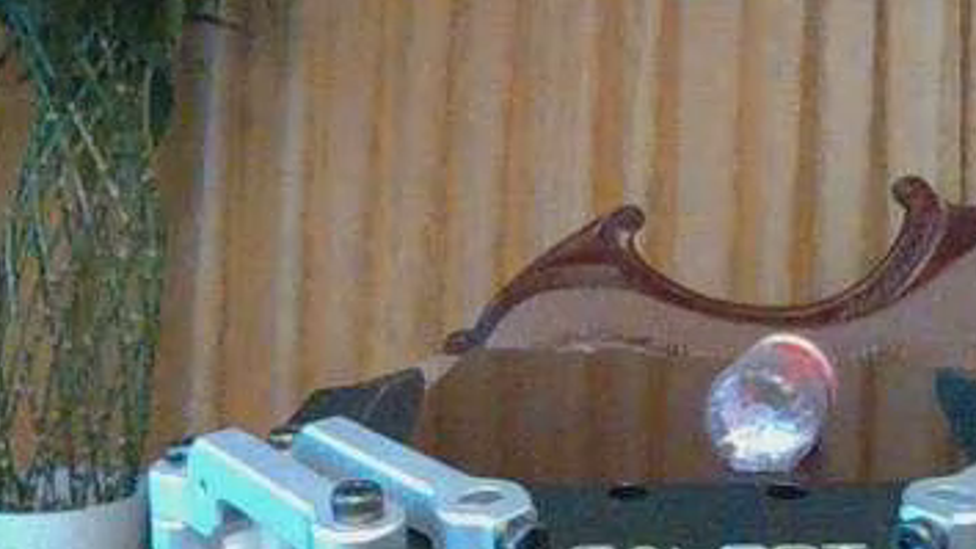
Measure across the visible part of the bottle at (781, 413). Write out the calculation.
Actual size ≈ 6.5 cm
Edges: (731, 363), (813, 445)
Size in pixels = √((813 - 731)² + (445 - 363)²) = 116 px
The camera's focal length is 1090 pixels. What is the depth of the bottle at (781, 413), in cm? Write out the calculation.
Distance = focal length · actual size / size in pixels = 1090 · 6.5 / 116 = 61.1 cm
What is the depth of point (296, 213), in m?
2.68
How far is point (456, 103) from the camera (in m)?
2.71
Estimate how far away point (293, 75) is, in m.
2.71
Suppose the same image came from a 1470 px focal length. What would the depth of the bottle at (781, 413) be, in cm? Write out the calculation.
Distance = focal length · actual size / size in pixels = 1470 · 6.5 / 116 = 82.4 cm
